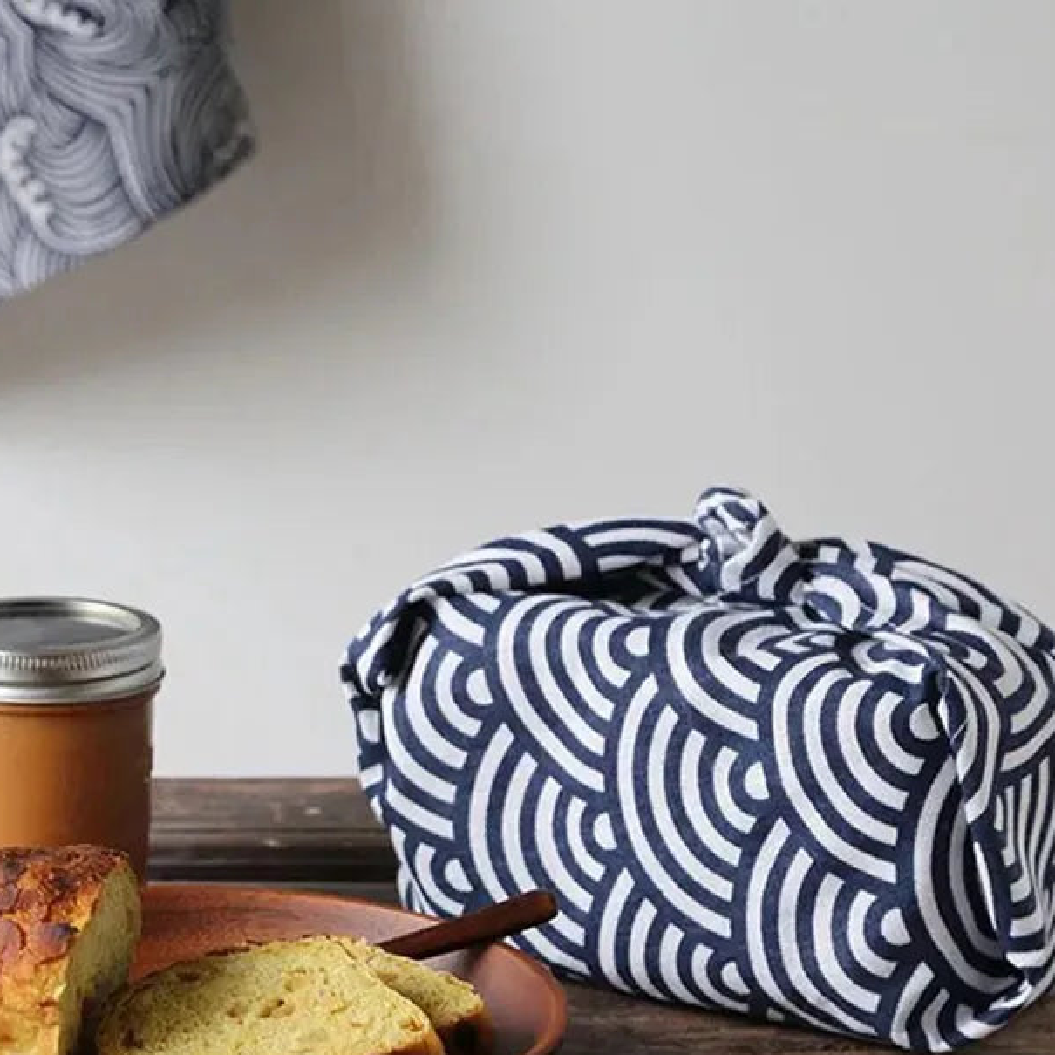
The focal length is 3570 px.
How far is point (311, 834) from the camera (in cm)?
132.2
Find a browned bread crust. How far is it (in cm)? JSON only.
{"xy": [6, 968], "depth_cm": 99.5}
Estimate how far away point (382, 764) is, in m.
1.210
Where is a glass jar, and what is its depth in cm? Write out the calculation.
Position in the image: (44, 722)
Opposite edges: (30, 597), (58, 844)
Apparent size = sqrt((58 - 30)^2 + (844 - 597)^2) = 249 px
True size: about 8.1 cm
Depth = focal length * true size / apparent size = 3570 * 8.1 / 249 = 116.1 cm
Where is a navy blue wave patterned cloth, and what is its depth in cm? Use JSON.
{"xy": [740, 771], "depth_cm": 112.4}
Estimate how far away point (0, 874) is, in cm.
102.4
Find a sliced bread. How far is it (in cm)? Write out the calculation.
Position in the image: (269, 1034)
Opposite edges: (98, 1038), (436, 1034)
Apparent size = sqrt((436 - 98)^2 + (1038 - 1034)^2) = 338 px
True size: about 9.5 cm
Depth = focal length * true size / apparent size = 3570 * 9.5 / 338 = 100.3 cm
